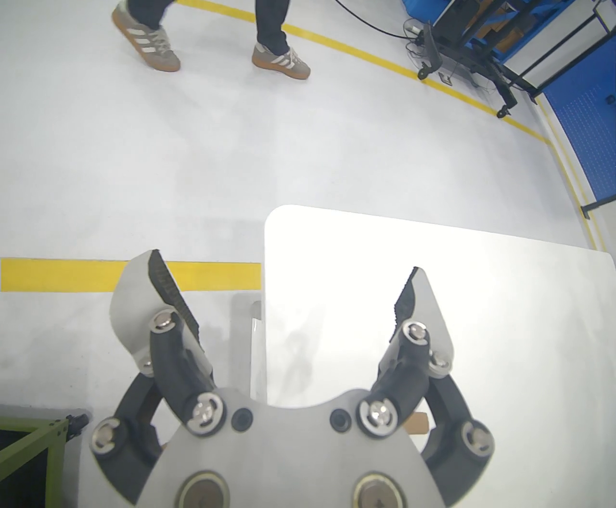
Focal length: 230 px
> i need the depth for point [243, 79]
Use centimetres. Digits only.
108.1
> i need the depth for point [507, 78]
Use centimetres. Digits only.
222.8
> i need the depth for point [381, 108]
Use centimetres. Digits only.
137.0
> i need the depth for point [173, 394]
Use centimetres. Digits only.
6.5
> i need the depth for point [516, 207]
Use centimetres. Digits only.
158.3
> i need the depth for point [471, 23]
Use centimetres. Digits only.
160.4
